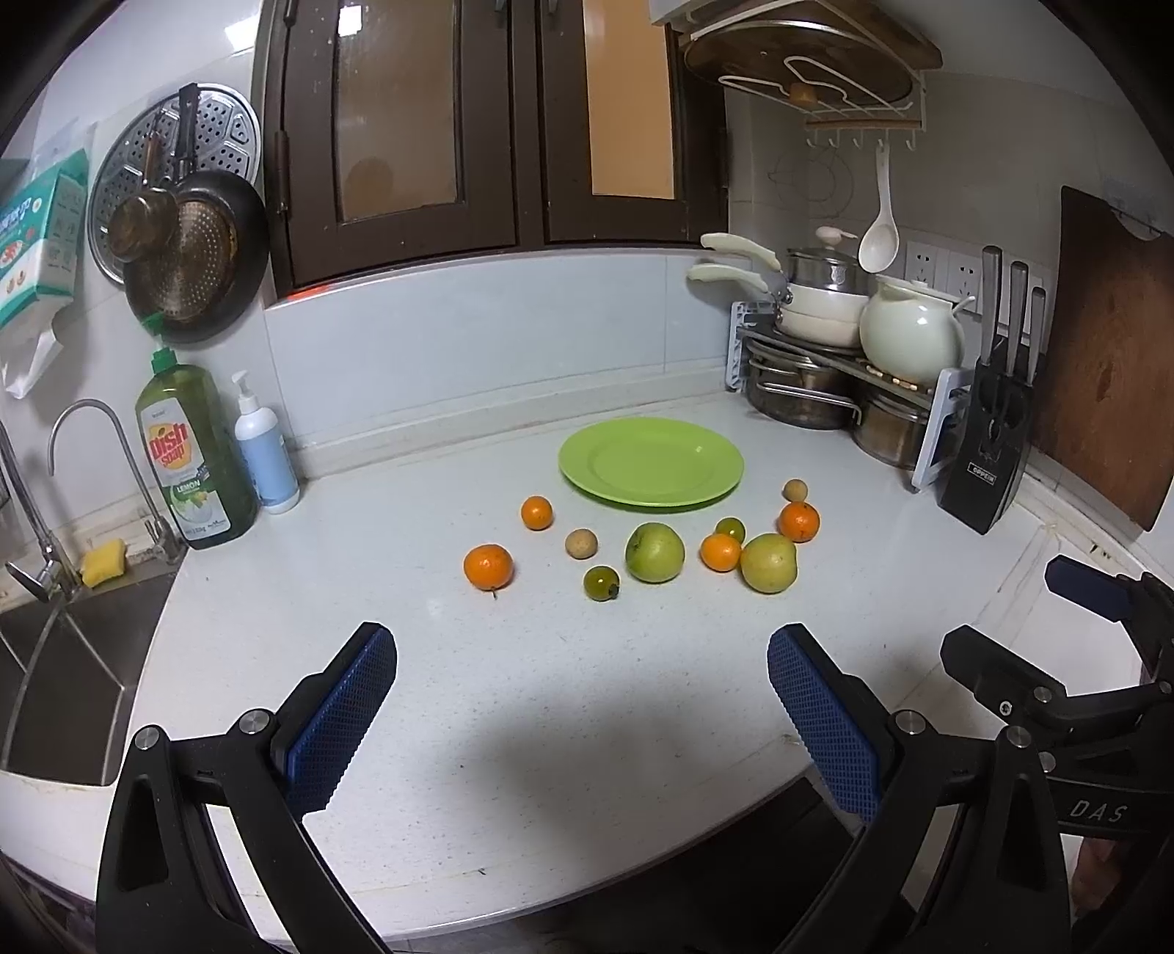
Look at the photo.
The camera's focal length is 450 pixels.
> Would a robot that believes the green apple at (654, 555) is further right than the cream kettle in this view be mistaken?
Yes
> Suppose the image is rotated 180 degrees. Which of the green apple or the cream kettle would end up nearer the top edge?
The green apple
> Someone behind the camera has a finger on the cream kettle. Should I tell them to slide it left or right to reach the green apple?
Left
